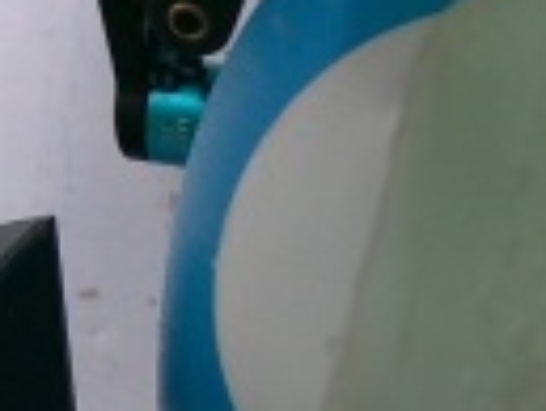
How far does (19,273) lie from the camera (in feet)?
0.33

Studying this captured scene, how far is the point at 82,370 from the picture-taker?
1.086 feet

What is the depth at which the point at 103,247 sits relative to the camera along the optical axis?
0.34 meters

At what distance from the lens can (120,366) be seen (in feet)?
1.08
